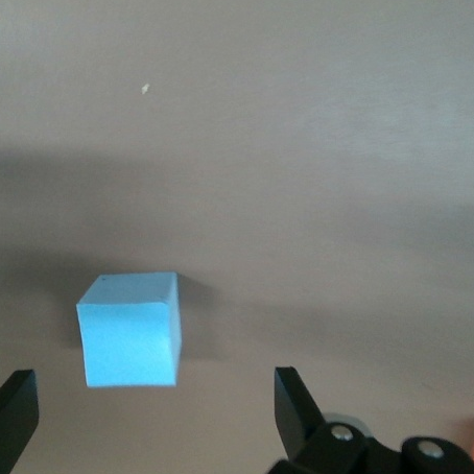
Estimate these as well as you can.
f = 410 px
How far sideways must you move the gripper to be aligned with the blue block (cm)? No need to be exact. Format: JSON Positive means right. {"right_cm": -2}
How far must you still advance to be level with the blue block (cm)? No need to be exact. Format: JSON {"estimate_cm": 8}
